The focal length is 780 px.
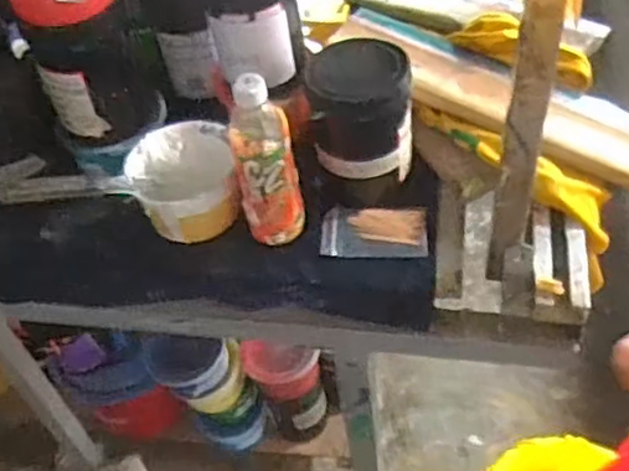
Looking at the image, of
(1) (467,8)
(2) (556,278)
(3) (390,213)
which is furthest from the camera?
(1) (467,8)

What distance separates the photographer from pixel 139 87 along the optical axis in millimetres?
891

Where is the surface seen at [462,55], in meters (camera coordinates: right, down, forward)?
(0.171, -0.210, 0.912)

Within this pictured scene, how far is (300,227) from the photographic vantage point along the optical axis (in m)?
0.843

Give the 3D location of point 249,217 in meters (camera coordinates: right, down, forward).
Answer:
(-0.069, -0.019, 0.834)

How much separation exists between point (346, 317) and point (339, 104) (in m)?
0.223

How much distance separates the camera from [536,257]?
0.780m

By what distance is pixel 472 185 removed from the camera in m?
0.853

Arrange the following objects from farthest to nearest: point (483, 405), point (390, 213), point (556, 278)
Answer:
point (483, 405) → point (390, 213) → point (556, 278)

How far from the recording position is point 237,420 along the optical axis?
4.388ft

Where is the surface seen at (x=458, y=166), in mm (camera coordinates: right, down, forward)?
(157, -75, 859)

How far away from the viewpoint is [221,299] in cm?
86.2

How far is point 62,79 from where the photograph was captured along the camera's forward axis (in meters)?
0.810

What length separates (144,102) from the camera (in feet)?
2.969

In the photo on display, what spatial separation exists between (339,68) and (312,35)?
25.4 cm

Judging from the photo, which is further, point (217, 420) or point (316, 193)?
point (217, 420)

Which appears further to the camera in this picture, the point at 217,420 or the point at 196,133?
the point at 217,420

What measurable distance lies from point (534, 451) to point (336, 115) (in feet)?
1.432

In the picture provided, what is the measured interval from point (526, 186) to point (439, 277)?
6.14 inches

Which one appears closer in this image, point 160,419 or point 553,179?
point 553,179

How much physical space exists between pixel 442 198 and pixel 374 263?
0.103 metres

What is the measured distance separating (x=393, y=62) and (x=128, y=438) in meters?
0.928

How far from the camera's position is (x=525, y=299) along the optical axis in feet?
2.567
